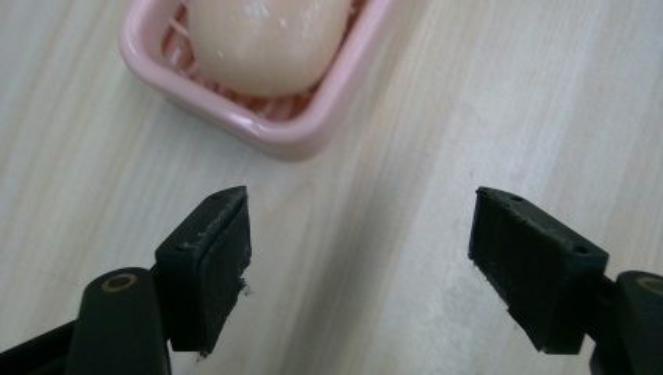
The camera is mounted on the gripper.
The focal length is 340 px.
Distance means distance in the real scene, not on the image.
[INFO] spatial distance the spot at pixel 387,194 to the spot at pixel 69,225: 142mm
[INFO] the dish at pixel 290,136 z distance from camera: 120mm
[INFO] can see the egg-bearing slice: 0
